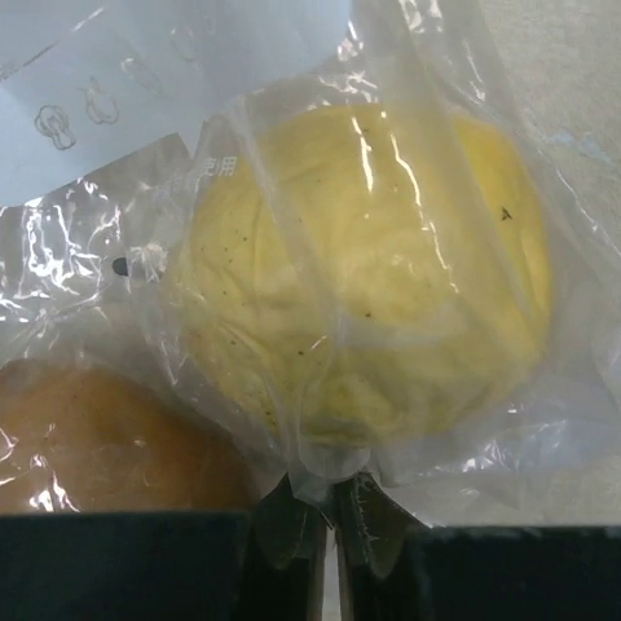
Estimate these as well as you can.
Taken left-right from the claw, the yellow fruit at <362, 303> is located 0.006 metres to the right.
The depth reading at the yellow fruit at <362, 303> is 0.101 metres.
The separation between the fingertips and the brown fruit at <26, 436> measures 0.071 metres.
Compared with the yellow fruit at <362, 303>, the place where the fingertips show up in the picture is lower.
